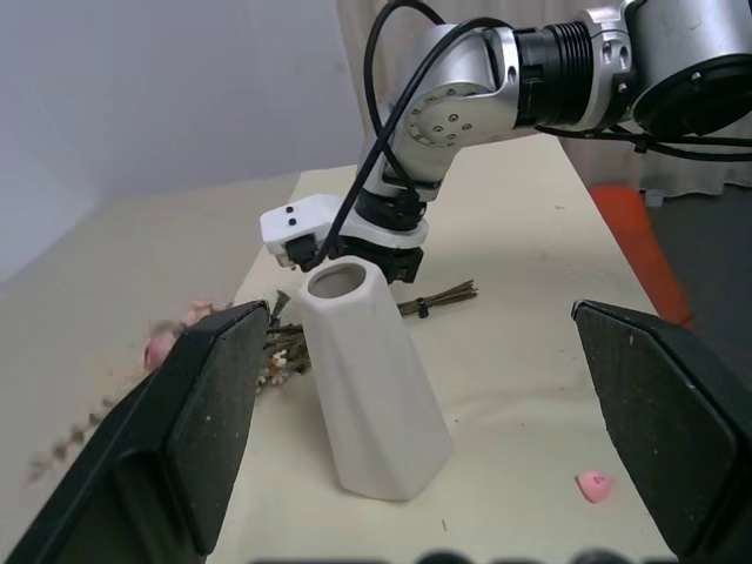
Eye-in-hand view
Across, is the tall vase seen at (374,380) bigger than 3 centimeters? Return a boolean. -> True
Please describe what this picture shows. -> A white faceted vase stands on a pale table between dark gripper fingers, with a bunch of dried flowers, a small pink object and another robot arm nearby.
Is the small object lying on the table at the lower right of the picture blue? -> No, the small object at the lower right is pink.
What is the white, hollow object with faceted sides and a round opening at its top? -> A vase
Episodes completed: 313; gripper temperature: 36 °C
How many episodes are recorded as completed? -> 313 episodes
